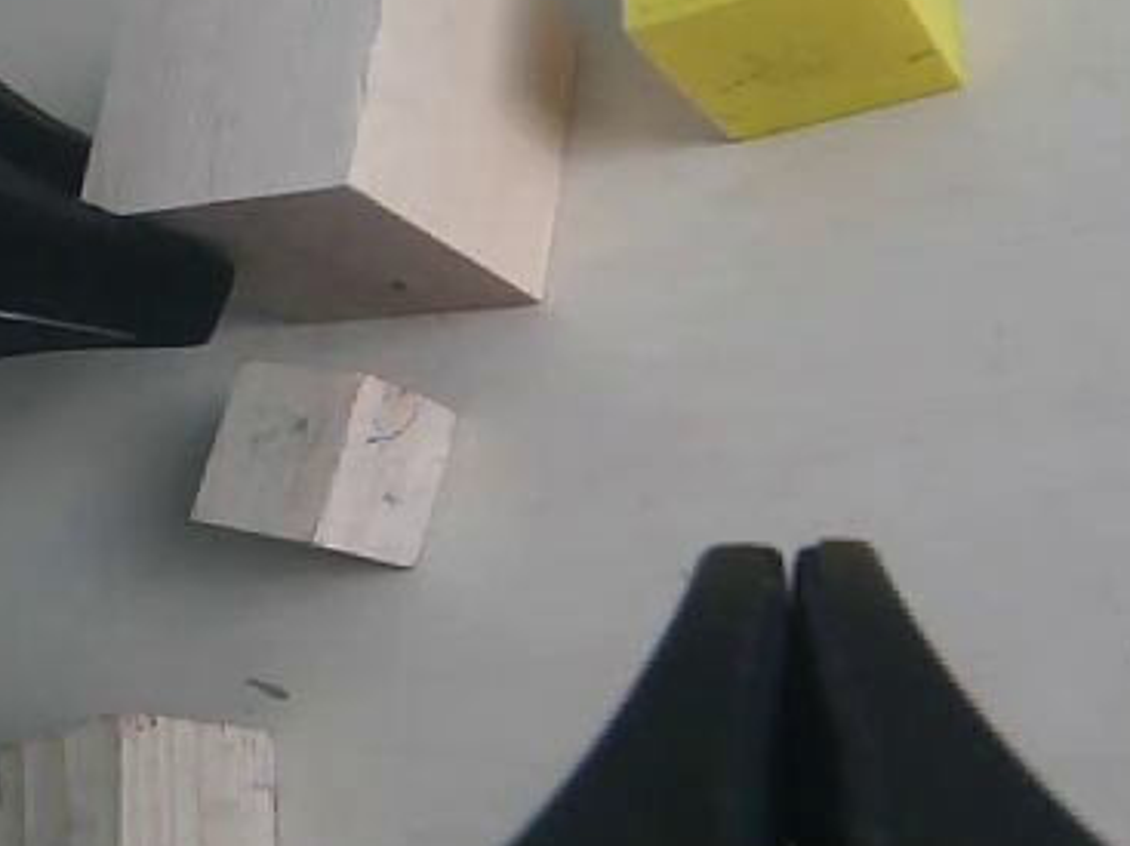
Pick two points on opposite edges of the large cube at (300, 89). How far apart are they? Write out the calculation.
True span ~ 10.8 cm
Edges: (112, 67), (565, 120)
Apparent span = sqrt((565 - 112)**2 + (120 - 67)**2) = 456 px
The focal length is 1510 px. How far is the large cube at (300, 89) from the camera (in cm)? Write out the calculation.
Distance from the camera = focal length * true span / apparent span = 1510 * 10.8 / 456 = 35.8 cm
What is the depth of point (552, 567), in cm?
36.0
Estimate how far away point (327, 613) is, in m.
0.382
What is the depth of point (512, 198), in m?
0.376
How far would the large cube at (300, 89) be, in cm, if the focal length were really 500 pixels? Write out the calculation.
Distance from the camera = focal length * true span / apparent span = 500 * 10.8 / 456 = 11.8 cm
